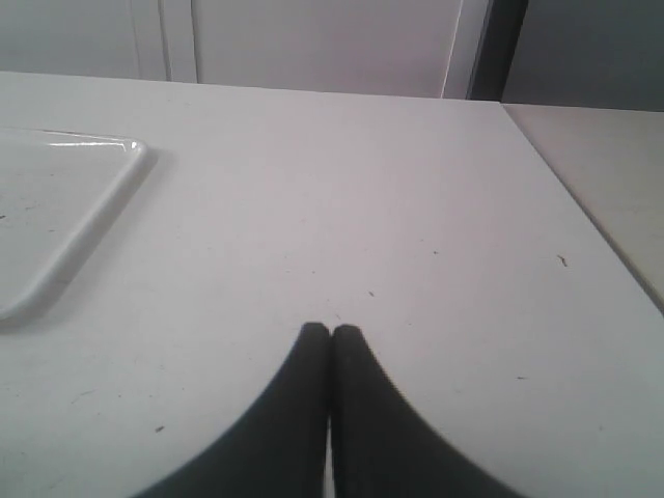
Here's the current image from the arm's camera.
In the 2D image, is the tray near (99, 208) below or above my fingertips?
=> Above
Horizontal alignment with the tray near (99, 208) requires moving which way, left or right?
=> Left
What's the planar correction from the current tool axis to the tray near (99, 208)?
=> Left by 19.3 centimetres and down by 6.5 centimetres
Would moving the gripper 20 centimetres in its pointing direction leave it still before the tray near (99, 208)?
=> Yes
